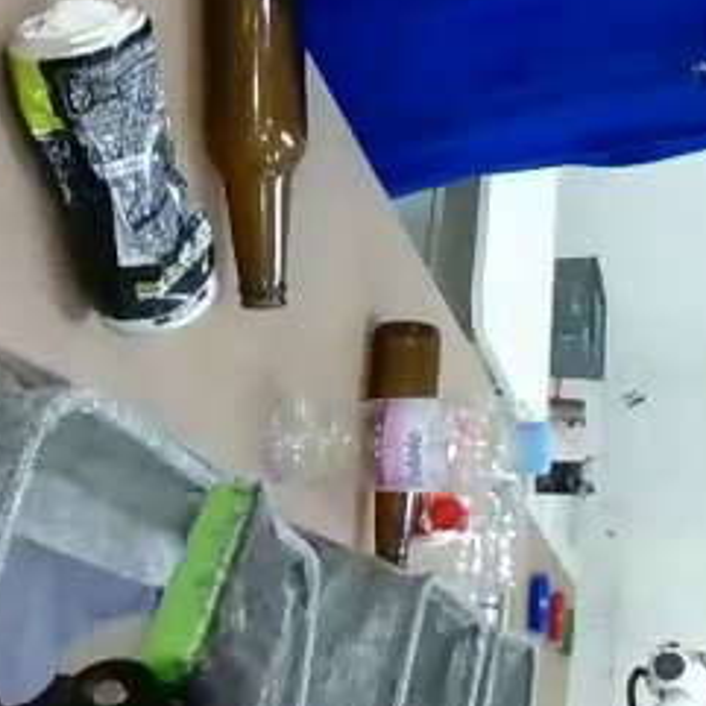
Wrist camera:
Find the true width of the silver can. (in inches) 2.1 in.
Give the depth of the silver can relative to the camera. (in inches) 15.9 in.
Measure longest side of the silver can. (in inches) 5.3 in.
